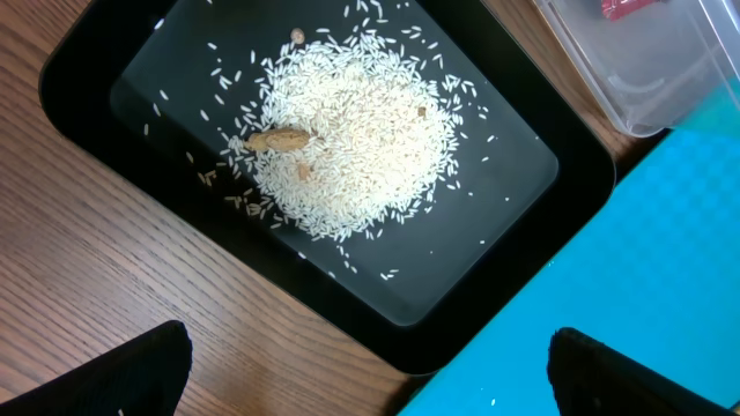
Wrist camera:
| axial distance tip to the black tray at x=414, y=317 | 14.3 cm. |
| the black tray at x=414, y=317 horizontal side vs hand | Right. |
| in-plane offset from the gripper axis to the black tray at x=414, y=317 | Right by 3.3 cm, down by 12.1 cm. |
